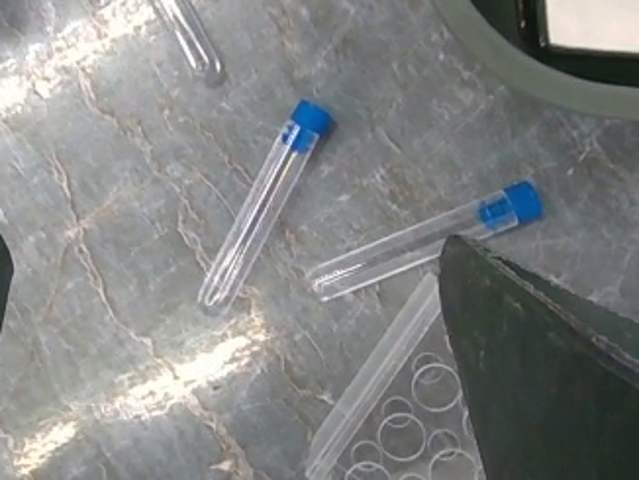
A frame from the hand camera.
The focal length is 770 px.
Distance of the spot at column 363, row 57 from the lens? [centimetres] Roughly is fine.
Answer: 28 centimetres
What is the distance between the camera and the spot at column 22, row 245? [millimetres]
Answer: 287 millimetres
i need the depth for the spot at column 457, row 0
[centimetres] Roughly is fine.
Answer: 21 centimetres
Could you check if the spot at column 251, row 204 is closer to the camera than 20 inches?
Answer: yes
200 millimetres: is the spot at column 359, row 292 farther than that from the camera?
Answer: yes
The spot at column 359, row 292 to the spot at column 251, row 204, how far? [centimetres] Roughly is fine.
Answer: 5 centimetres
